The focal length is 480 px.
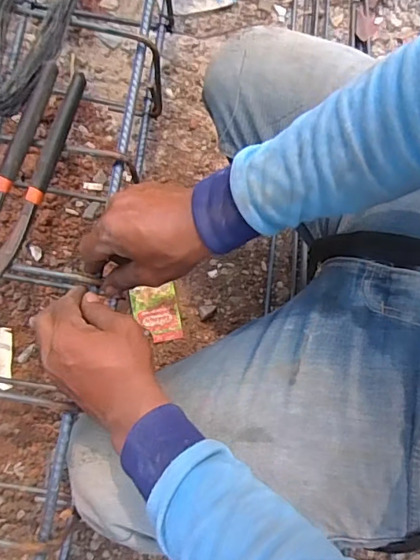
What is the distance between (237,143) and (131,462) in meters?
0.330

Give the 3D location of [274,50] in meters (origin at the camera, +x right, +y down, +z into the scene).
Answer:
(0.064, -0.225, 0.476)

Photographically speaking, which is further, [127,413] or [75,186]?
[75,186]

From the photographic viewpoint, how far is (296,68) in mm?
458

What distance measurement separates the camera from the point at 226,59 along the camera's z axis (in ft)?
1.649

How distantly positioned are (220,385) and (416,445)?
165 millimetres

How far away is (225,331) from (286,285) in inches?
4.57

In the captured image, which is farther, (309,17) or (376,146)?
(309,17)

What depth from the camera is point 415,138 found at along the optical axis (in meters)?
0.283

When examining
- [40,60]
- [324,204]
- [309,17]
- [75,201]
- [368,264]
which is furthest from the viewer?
[309,17]

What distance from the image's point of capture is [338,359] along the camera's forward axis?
381mm

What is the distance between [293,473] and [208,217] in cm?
21.1

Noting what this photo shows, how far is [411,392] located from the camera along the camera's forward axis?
35.9 cm

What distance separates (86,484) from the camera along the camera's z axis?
0.429 meters

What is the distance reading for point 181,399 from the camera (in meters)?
0.423

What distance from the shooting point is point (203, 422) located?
0.399 meters

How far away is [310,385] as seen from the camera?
0.378 m

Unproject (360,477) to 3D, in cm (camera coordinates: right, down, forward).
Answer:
(11.8, 15.6, 36.0)

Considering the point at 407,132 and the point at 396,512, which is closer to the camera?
the point at 407,132

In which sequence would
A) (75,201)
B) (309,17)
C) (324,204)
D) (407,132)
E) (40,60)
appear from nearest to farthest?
(407,132)
(324,204)
(40,60)
(75,201)
(309,17)

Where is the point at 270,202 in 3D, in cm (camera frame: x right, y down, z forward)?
(4.4, -5.4, 33.8)

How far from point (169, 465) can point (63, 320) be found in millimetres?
148

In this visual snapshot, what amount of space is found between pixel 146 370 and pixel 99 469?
11.7 centimetres
